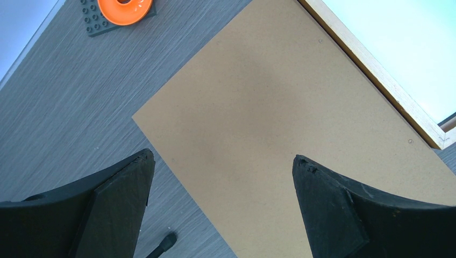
Would the orange toy remain out ahead of the end effector after it moves 17 centimetres forward?
Yes.

does the gripper need to shift left to line up with the orange toy
Yes.

